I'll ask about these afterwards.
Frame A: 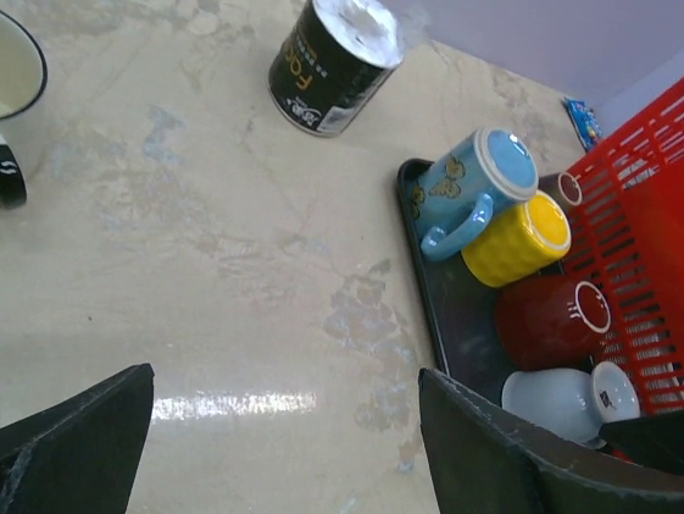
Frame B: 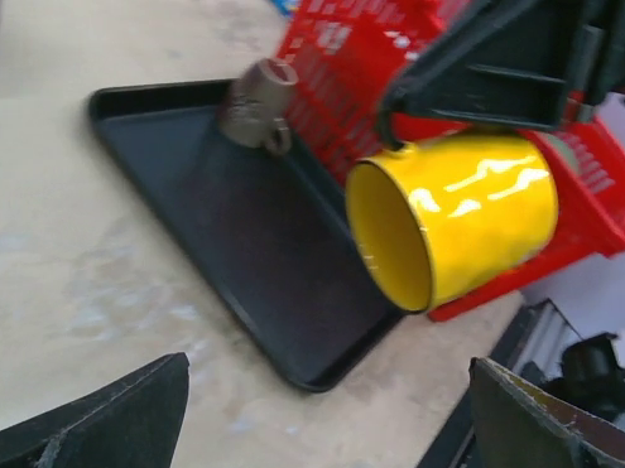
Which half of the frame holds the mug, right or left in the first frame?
right

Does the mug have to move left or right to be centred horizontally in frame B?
left

